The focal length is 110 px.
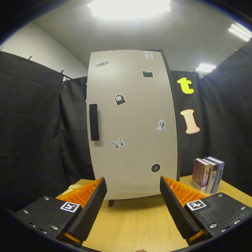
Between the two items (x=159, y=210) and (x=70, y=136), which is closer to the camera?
(x=159, y=210)

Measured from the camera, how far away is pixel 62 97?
1.10m

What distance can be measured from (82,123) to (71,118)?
12.6 cm

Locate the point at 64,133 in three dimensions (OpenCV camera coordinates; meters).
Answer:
(-0.603, 0.082, 1.008)

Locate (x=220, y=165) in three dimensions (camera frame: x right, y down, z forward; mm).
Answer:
(469, 225, 397)

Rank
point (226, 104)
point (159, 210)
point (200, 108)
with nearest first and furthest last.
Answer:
1. point (159, 210)
2. point (226, 104)
3. point (200, 108)

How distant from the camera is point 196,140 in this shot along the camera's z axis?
1.02 meters

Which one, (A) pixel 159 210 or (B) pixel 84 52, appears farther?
(B) pixel 84 52

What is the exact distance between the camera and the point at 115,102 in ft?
1.36

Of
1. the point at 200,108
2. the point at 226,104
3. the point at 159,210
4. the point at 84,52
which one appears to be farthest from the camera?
the point at 84,52

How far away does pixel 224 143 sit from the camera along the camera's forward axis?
765 millimetres

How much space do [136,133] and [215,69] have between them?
51.29 inches

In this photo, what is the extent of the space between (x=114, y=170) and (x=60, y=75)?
1.43m

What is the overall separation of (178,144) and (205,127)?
89.5 cm

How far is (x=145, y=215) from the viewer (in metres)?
0.38

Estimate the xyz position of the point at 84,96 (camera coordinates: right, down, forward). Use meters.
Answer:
(-0.449, -0.355, 1.137)

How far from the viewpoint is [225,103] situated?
0.78 metres

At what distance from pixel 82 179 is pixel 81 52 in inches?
98.81

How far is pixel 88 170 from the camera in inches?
37.41

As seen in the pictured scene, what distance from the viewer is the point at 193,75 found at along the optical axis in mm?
1226

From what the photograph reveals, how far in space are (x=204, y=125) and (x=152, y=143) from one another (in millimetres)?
983

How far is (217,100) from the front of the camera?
0.89 m

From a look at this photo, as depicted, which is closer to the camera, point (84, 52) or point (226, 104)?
point (226, 104)
